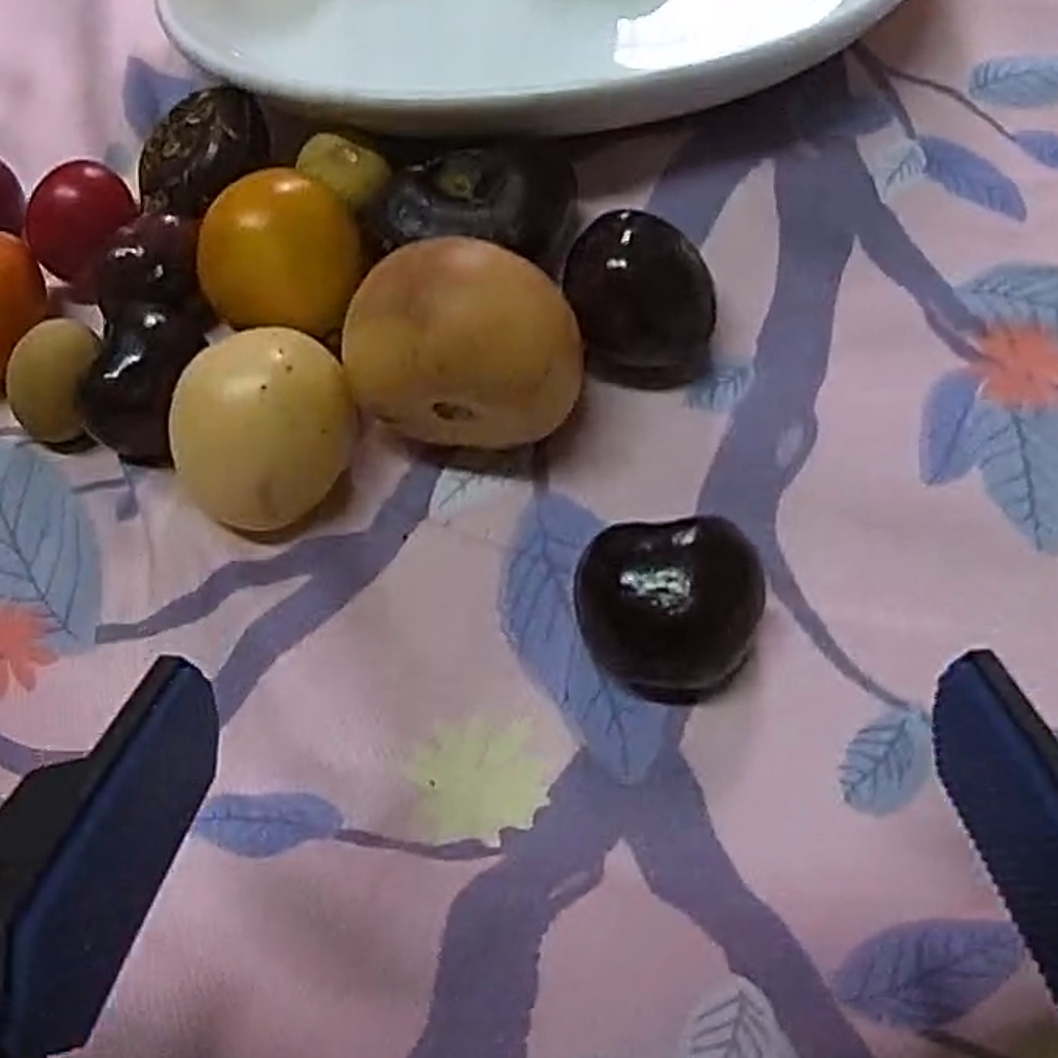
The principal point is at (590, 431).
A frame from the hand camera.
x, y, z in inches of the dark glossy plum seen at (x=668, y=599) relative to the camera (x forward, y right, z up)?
[6.0, 0.5, -1.2]
